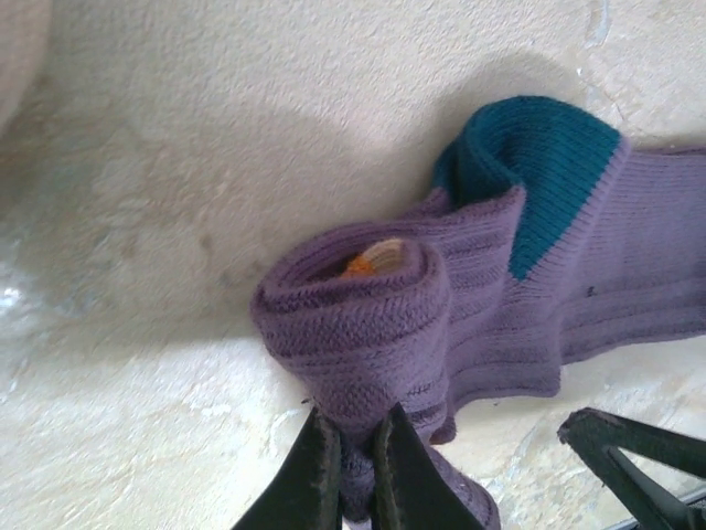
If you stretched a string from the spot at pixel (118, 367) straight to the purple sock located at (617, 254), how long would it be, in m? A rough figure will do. 0.15 m.
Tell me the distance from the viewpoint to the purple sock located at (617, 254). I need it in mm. 145 mm.
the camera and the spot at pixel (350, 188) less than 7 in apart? Yes.
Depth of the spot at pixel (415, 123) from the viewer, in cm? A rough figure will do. 10 cm.
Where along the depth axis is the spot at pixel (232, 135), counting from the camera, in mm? 87 mm.
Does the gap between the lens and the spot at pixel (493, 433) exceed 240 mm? No.
